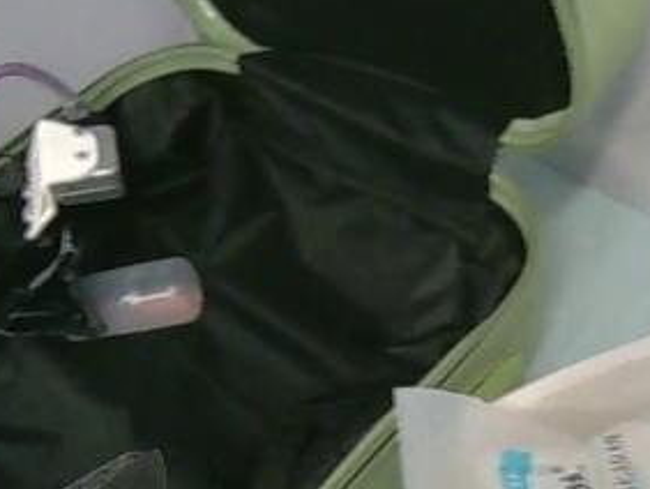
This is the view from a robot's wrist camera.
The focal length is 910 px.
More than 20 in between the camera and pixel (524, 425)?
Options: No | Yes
No

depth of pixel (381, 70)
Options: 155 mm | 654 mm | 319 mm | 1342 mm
654 mm

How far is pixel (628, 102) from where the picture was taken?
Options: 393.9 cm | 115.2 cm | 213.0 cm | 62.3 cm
62.3 cm

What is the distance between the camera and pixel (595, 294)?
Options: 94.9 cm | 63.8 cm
63.8 cm

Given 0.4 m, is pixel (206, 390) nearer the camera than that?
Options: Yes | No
No

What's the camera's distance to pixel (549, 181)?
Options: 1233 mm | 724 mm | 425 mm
724 mm

